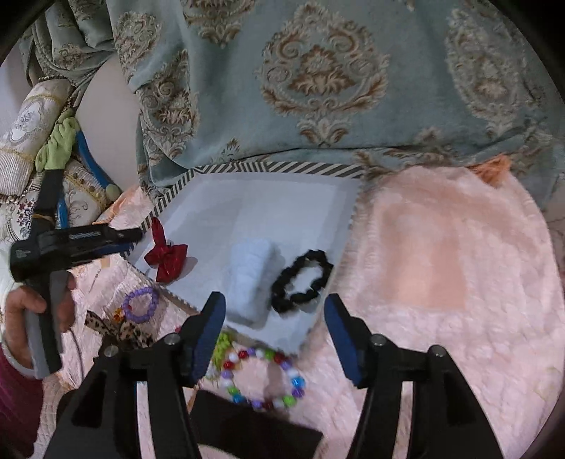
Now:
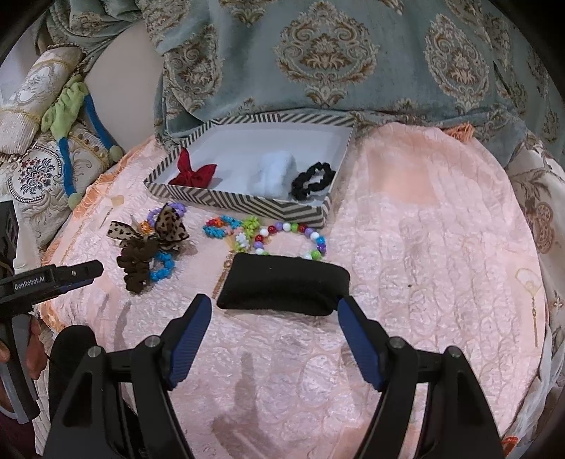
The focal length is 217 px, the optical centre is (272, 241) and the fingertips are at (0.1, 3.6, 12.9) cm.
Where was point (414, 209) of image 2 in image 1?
[434, 319]
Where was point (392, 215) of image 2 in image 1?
[404, 333]
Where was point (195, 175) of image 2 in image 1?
[168, 253]
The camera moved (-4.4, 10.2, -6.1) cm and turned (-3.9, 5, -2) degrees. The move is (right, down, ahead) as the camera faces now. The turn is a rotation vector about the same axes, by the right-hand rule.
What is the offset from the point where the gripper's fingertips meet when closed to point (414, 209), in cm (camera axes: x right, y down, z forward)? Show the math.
Same point in image 1: (434, 319)
Lens distortion: too large to triangulate
Depth by eye ≈ 21.7 cm
Right of the camera ≈ 16.9 cm
Down from the camera ≈ -3.8 cm
Offset = (right, down, depth) − fingertips = (16.9, -3.8, 21.7) − (0.1, 3.6, 12.9) = (16.8, -7.4, 8.8) cm
Would closing now pinch that exact spot? no
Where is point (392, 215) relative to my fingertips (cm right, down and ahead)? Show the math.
Same point in image 1: (404, 333)
Lens distortion: too large to triangulate
Depth by eye ≈ 21.8 cm
Right of the camera ≈ 13.6 cm
Down from the camera ≈ -3.0 cm
Offset = (right, down, depth) − fingertips = (13.6, -3.0, 21.8) − (0.1, 3.6, 12.9) = (13.5, -6.6, 8.9) cm
Would closing now pinch that exact spot? no
